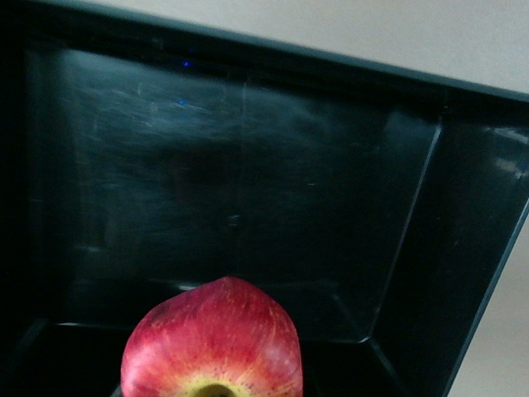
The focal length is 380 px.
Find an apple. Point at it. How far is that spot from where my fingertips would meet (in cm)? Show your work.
Where the fingertips would meet: at (221, 384), depth ≈ 16.4 cm
Apple: at (213, 388), depth ≈ 13.0 cm
Forward = object depth - fingertip depth = 13.0 - 16.4 = -3.4 cm
Right of the fingertips ≈ -0.1 cm
Down from the fingertips ≈ -1.1 cm
Distance = √(forward² + right² + down²) = √((-3.4)² + (-0.1)² + (-1.1)²) = 3.6 cm
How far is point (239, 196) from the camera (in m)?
0.302
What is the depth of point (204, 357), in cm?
12.4
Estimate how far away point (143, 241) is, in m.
0.305
